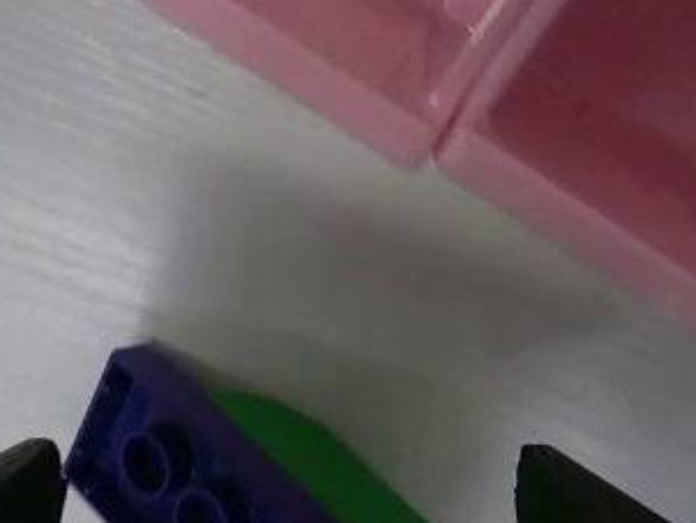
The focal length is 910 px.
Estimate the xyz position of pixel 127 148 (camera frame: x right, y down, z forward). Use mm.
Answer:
(-39, -20, 159)

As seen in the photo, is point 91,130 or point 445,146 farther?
point 91,130

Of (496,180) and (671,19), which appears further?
(671,19)

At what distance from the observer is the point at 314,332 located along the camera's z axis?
0.168m

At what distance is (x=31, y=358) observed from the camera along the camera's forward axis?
0.175 m

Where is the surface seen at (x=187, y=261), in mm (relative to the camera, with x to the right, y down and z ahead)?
(-29, 0, 166)

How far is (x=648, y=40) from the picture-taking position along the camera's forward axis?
145 millimetres

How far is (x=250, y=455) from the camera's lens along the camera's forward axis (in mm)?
153

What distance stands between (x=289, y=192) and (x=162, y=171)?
0.023m

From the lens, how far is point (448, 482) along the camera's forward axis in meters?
0.176

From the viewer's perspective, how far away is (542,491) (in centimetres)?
12.9

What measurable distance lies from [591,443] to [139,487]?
0.278 feet

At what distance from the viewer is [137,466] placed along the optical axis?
6.48 inches

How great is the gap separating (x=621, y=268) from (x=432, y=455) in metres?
0.101

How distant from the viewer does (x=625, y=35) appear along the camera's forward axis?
0.474 feet

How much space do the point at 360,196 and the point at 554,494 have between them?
61mm

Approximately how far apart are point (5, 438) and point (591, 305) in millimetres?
119

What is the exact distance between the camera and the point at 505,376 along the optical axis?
0.548ft

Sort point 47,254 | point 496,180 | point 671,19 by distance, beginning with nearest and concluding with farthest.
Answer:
point 496,180 → point 671,19 → point 47,254

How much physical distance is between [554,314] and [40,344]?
9.8cm

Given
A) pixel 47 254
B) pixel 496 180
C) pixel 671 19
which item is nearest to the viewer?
pixel 496 180

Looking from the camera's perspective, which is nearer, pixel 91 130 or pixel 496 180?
pixel 496 180

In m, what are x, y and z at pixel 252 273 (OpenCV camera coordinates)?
(-0.017, 0.002, 0.165)
